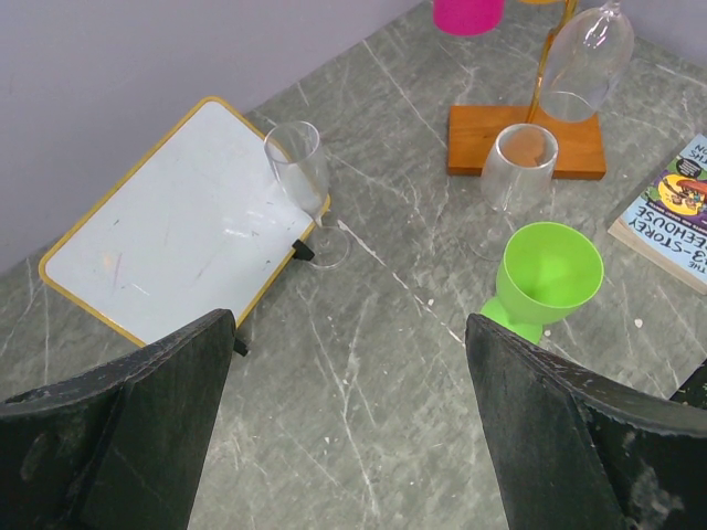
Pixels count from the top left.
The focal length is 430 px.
camera-to-point (122, 147) distance: 62.6 cm
point (134, 191) depth (from camera): 50.1 cm
point (539, 128) to point (569, 484) straight line: 41.5 cm
est. distance point (285, 137) to point (652, 366): 47.4 cm
point (189, 419) depth: 11.2 cm
farther target (point (539, 128), point (569, 484)): point (539, 128)
point (652, 366) depth (from camera): 48.3 cm
